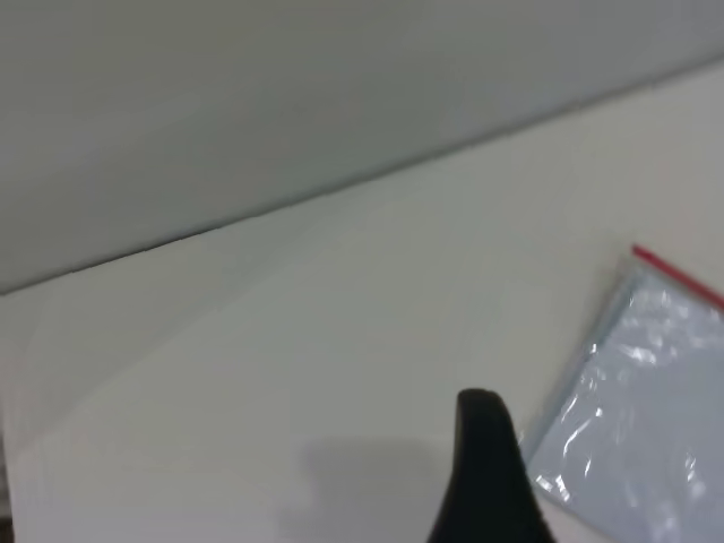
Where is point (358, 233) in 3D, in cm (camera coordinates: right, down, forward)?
(-1.2, -4.7, 69.8)

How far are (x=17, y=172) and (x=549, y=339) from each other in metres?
0.47

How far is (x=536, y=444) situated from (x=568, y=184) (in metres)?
0.26

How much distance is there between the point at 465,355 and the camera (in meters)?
0.66

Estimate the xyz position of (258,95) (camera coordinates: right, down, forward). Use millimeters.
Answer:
(-81, -135, 509)

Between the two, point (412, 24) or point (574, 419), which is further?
point (574, 419)

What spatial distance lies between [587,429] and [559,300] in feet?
0.40

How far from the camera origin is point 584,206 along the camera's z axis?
689 millimetres

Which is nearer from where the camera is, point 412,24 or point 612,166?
point 412,24

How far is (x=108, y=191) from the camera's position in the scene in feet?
1.87

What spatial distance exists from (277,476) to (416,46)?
0.39 metres

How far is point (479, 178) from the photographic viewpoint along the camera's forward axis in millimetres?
705

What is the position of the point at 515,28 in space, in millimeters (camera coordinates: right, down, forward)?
(113, -195, 542)

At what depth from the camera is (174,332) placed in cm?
68.2

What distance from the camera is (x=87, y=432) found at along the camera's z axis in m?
0.66

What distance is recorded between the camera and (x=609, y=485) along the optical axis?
611 mm

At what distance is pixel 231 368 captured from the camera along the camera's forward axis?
2.192ft

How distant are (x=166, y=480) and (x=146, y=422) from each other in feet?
0.19

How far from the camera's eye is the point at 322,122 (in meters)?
0.58

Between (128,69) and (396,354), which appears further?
(396,354)

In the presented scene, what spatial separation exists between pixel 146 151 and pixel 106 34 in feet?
0.46
